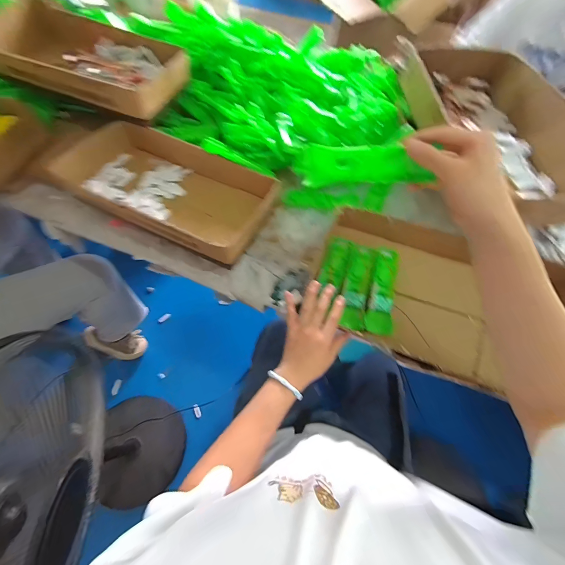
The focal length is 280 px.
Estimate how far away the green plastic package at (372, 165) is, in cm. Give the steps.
Endpoints: (296, 174), (432, 173)
Physical size ≈ 17.5 cm
Size in the image = √((432 − 296)² + (174 − 173)²) = 136 px
Distance = focal length × physical size / size in the image = 280 × 17.5 / 136 = 36.0 cm
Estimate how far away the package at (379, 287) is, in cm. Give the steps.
Endpoints: (385, 248), (377, 336)
Physical size ≈ 16.4 cm
Size in the image = √((385 − 377)² + (336 − 248)²) = 88 px
Distance = focal length × physical size / size in the image = 280 × 16.4 / 88 = 52.2 cm
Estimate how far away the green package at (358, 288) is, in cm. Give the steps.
Endpoints: (362, 245), (349, 330)
Physical size ≈ 16.2 cm
Size in the image = √((362 − 349)² + (330 − 245)²) = 86 px
Distance = focal length × physical size / size in the image = 280 × 16.2 / 86 = 52.7 cm
